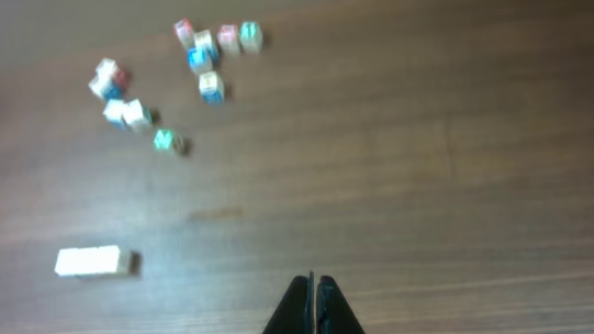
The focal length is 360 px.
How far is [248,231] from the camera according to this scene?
48.7cm

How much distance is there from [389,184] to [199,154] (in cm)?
29.1

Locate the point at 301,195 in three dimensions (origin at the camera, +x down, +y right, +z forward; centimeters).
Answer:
(3.8, 0.7, 49.2)

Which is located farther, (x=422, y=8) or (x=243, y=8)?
(x=243, y=8)

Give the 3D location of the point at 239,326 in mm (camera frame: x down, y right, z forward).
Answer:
(194, -69, 438)

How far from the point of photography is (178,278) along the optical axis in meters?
0.481

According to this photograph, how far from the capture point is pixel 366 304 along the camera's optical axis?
416 millimetres

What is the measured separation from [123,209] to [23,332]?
0.653 ft

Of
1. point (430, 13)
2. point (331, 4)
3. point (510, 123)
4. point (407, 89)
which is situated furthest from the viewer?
point (331, 4)

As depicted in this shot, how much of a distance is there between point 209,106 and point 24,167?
1.113 ft

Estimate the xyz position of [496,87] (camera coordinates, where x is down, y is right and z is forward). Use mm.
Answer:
(-115, 288, 495)

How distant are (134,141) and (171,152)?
0.278 ft

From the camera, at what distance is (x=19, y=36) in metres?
0.690

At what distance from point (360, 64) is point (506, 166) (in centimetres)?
26.4

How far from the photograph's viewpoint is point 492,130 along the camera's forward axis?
470 millimetres

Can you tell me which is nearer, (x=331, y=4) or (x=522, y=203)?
(x=522, y=203)

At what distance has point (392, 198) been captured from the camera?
0.462m

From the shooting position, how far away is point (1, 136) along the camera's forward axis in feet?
2.213

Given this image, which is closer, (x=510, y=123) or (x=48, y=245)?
(x=510, y=123)

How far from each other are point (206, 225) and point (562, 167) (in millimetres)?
473

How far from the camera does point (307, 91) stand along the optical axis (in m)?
0.564

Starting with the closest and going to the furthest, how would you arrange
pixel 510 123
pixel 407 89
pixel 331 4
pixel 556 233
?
pixel 556 233, pixel 510 123, pixel 407 89, pixel 331 4

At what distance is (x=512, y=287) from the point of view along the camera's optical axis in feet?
1.273
